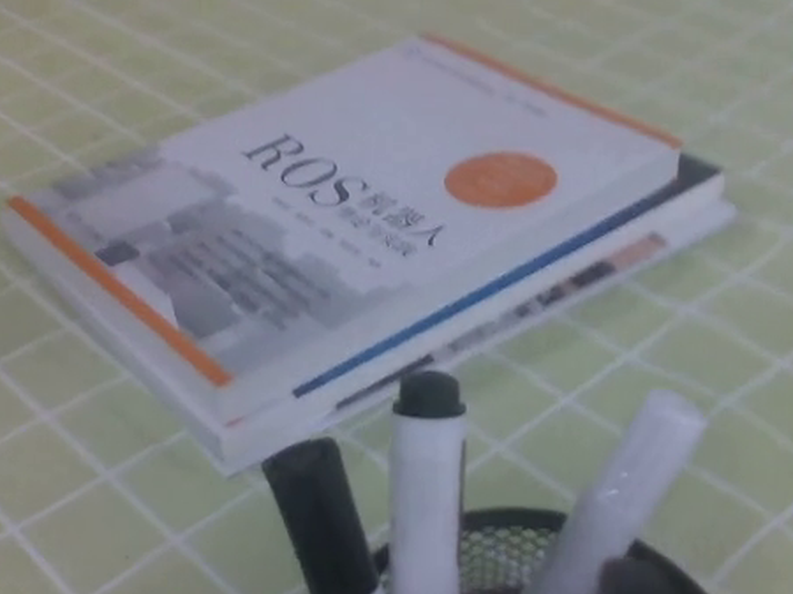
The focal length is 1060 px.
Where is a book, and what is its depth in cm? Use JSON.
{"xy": [270, 249], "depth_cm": 46.5}
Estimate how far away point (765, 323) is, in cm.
46.6
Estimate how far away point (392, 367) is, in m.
0.444
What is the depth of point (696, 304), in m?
0.480
